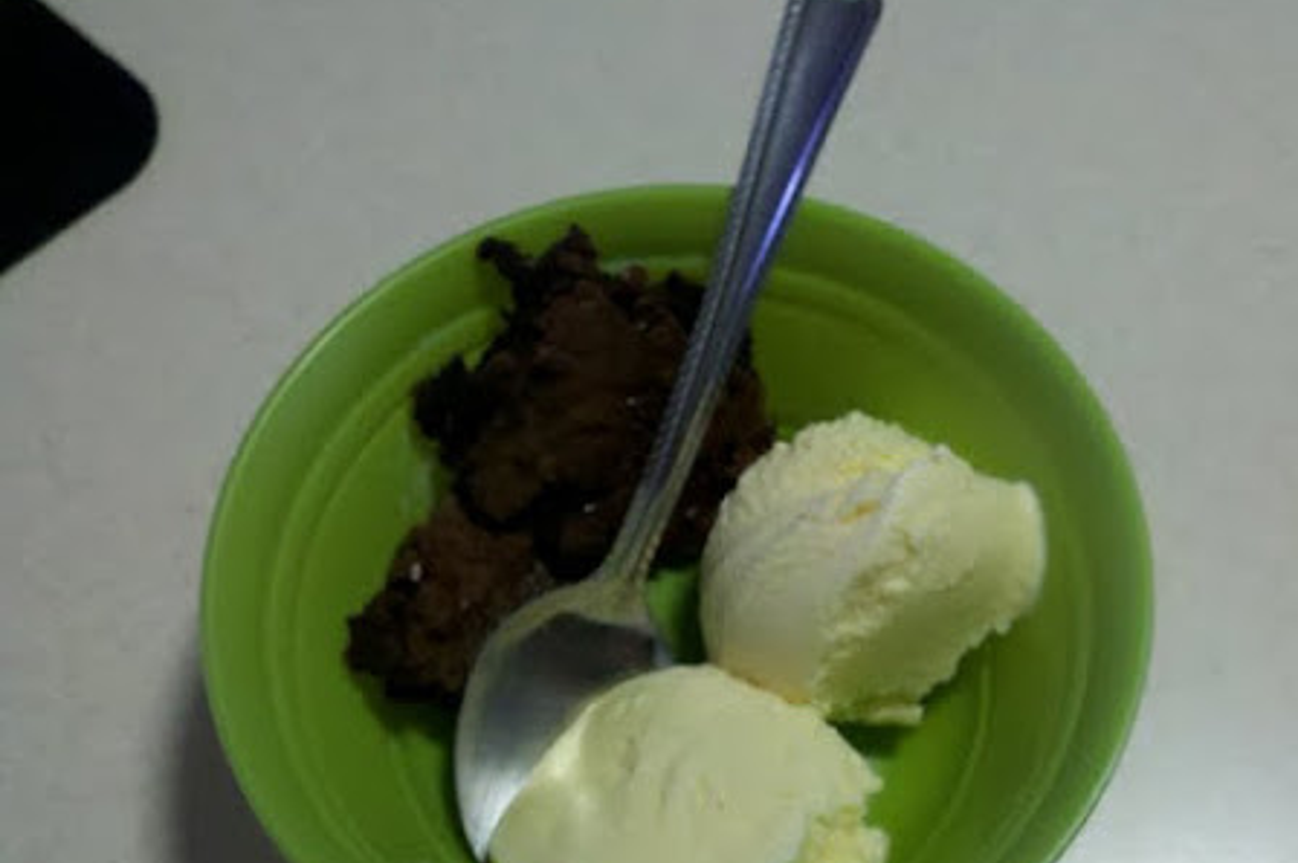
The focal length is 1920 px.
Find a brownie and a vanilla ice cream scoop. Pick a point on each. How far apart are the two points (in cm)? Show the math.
Brownie: pixel (546, 459), depth ≈ 33.5 cm
Vanilla ice cream scoop: pixel (691, 826), depth ≈ 30.8 cm
Offset in the image plane ≈ 6.5 cm
Depth offset = 33.5 - 30.8 = 2.7 cm
Total distance = √(offset in the image plane² + depth offset²) = √(6.5² + 2.7²) = 7.0 cm
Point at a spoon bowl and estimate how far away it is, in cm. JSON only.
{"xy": [543, 690], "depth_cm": 33.8}
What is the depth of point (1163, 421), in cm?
39.0
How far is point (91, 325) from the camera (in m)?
0.408
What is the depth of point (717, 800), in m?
0.310
